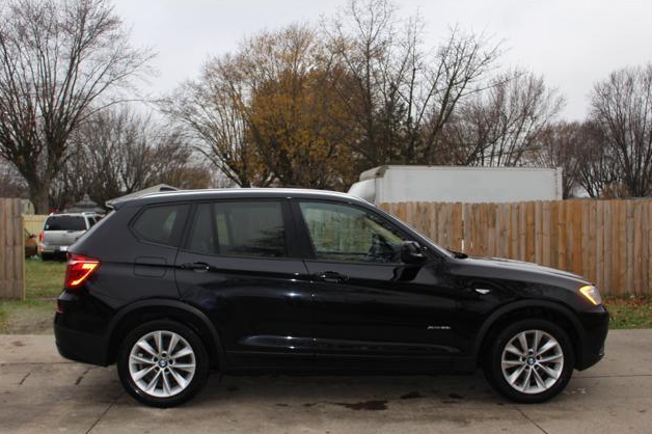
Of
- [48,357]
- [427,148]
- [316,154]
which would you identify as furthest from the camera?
[316,154]

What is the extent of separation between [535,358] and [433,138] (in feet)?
80.7

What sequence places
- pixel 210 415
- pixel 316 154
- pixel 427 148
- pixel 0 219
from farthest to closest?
pixel 316 154 > pixel 427 148 > pixel 0 219 > pixel 210 415

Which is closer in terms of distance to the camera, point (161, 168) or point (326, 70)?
point (326, 70)

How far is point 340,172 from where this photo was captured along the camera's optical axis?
3435cm

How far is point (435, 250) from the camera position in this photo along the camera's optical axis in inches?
203

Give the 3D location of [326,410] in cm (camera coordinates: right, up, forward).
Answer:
(0, -161, 500)

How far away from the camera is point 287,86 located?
1422 inches

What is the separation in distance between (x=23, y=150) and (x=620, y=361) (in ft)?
116

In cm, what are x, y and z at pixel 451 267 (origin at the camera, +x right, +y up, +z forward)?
(106, -43, 510)

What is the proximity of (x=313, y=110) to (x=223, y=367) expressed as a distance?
97.8 ft

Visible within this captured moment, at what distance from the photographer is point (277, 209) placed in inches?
205

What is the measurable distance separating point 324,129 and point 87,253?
28.2m

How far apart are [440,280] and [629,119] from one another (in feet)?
151

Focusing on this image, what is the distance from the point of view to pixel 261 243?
5.11 m

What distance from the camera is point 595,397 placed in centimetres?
539

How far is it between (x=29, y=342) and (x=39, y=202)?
1310 inches

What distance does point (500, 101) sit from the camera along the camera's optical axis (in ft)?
129

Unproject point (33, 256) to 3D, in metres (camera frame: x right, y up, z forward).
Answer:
(-11.13, -1.52, 22.89)

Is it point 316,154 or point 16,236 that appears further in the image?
point 316,154

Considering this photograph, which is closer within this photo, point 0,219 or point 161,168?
point 0,219

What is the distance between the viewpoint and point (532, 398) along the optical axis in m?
5.10

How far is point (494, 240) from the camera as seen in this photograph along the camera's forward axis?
1126 centimetres
